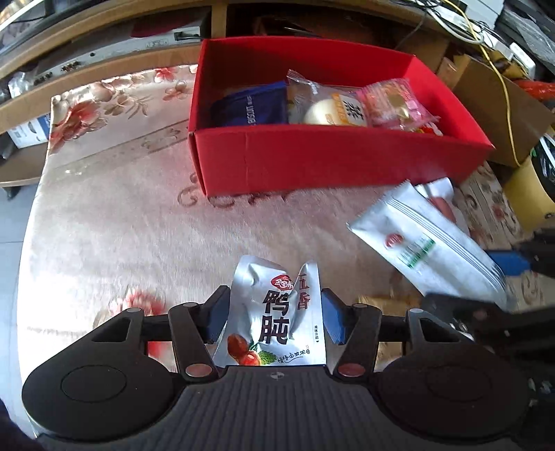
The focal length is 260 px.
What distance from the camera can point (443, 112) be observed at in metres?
0.241

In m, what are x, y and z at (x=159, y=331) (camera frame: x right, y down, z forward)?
(-0.043, 0.036, 0.083)

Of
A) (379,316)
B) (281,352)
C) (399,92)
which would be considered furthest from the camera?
(399,92)

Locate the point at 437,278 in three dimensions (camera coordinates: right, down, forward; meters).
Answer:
(0.095, 0.027, 0.131)

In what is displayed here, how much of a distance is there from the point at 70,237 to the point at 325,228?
0.217 metres

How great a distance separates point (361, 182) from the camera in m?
0.213

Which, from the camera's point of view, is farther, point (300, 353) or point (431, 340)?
point (300, 353)

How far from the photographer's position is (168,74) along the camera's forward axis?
266 mm

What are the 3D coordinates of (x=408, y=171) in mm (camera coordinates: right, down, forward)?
(117, -56, 206)

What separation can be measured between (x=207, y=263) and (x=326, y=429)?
0.149m

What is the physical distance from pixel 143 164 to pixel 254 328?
0.587 ft

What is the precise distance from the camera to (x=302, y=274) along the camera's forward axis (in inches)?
5.76

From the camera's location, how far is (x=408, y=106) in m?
0.197

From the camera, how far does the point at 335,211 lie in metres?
0.209

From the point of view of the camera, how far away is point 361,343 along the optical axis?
7.4 centimetres

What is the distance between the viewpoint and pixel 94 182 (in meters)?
0.198

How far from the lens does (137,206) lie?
0.629ft

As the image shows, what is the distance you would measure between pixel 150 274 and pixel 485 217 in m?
0.338

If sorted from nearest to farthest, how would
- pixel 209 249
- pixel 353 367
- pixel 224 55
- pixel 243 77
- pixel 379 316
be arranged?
pixel 353 367, pixel 379 316, pixel 209 249, pixel 224 55, pixel 243 77

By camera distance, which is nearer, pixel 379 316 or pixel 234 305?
pixel 379 316

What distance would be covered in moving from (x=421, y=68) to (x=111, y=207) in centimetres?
39.4

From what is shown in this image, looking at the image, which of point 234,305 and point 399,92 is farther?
point 399,92

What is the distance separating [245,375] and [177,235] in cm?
14.5
